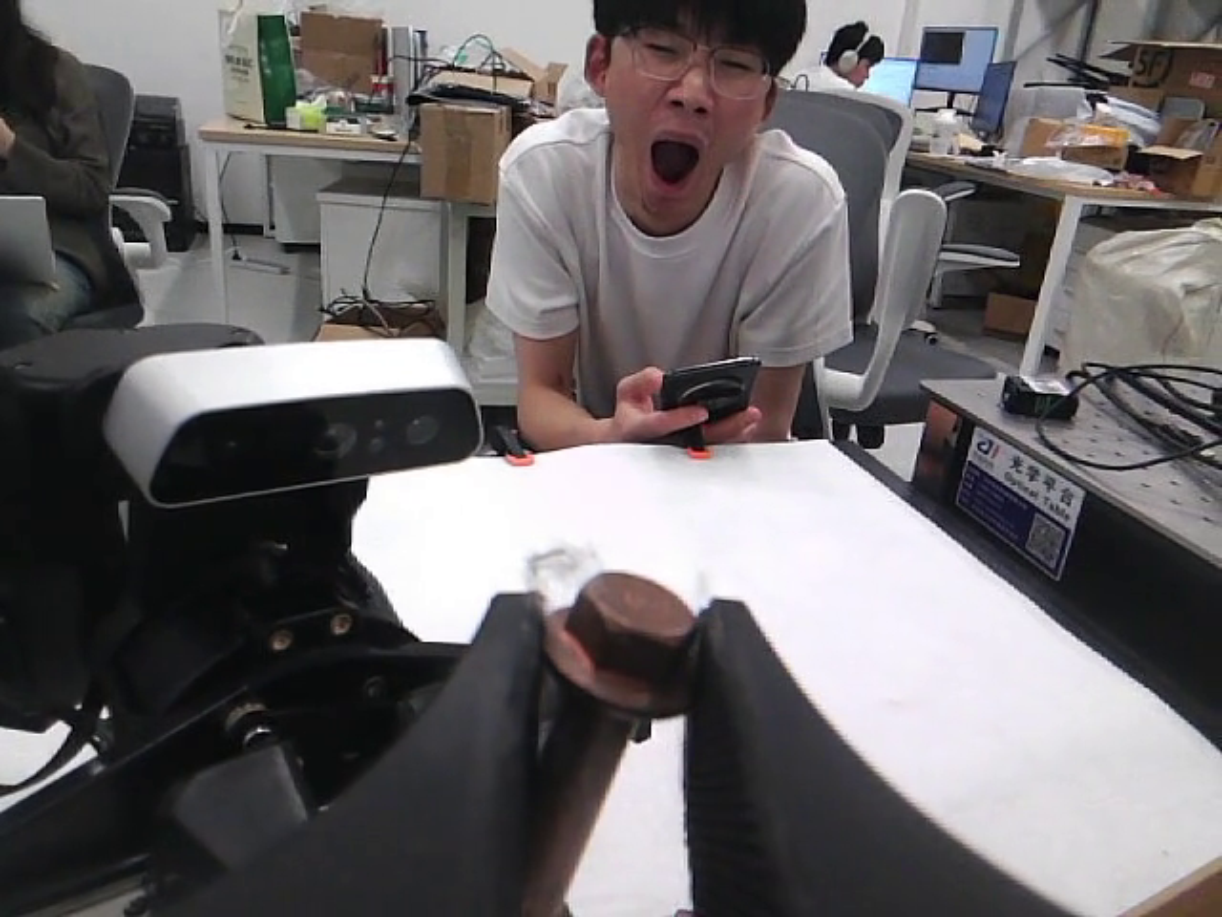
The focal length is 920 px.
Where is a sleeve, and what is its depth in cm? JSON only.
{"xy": [531, 287], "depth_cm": 97.6}
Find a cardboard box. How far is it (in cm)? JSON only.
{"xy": [464, 138], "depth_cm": 180.3}
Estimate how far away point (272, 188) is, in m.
2.946
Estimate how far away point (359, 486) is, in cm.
21.3
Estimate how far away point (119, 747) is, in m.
0.171
